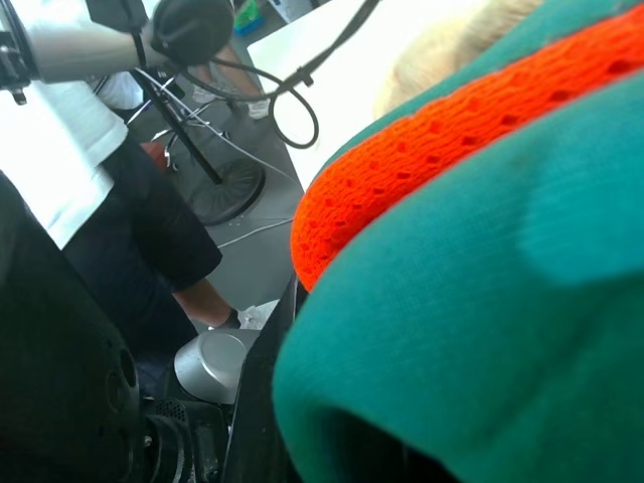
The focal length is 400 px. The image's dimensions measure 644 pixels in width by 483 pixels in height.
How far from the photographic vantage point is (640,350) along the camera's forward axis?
0.049m

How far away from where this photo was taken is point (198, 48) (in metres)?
0.312

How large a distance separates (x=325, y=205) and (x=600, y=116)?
0.126ft

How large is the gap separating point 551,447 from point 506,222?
0.102ft

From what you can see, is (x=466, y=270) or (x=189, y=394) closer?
(x=466, y=270)

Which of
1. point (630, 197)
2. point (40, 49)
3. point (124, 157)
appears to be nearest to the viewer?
point (630, 197)

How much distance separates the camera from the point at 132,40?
0.302 metres

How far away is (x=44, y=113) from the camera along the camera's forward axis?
0.489 metres

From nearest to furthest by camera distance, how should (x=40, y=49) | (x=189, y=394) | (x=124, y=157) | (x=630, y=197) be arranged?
(x=630, y=197) < (x=40, y=49) < (x=189, y=394) < (x=124, y=157)

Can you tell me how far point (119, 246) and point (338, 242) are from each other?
1.971 feet

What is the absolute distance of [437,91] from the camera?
0.201 feet

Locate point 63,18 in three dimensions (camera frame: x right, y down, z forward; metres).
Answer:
(-0.183, -0.162, 0.284)

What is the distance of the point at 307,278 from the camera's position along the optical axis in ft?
0.236

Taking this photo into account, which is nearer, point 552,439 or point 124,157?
point 552,439

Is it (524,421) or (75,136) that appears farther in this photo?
(75,136)

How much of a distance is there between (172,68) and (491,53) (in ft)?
1.085

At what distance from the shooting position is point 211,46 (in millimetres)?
314

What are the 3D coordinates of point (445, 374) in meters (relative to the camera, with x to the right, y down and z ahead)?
(0.017, 0.017, 0.051)

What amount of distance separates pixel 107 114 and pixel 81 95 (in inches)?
1.68

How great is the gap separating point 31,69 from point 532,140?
364 millimetres

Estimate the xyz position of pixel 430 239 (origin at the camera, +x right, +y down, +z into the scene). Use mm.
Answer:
(15, 0, 53)

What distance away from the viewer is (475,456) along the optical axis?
54 mm

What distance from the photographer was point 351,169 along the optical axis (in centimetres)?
6.2
